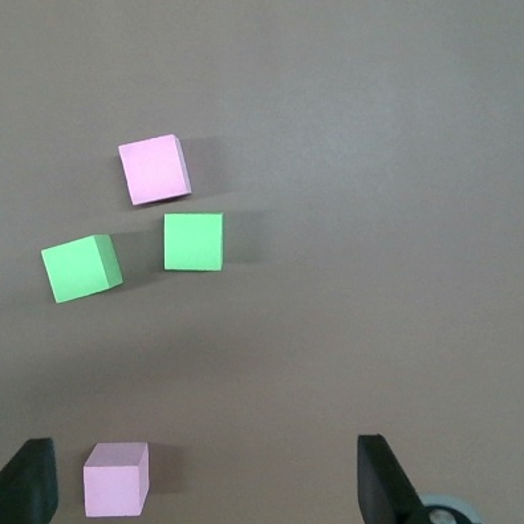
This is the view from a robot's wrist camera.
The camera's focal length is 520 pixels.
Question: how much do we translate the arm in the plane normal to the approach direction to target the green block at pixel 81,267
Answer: The planar move that aligns the end effector with the green block at pixel 81,267 is 154 mm left and 5 mm up.

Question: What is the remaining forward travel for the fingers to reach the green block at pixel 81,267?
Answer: Depth-wise, along the approach, the green block at pixel 81,267 lies in front of the fingers by 380 mm.

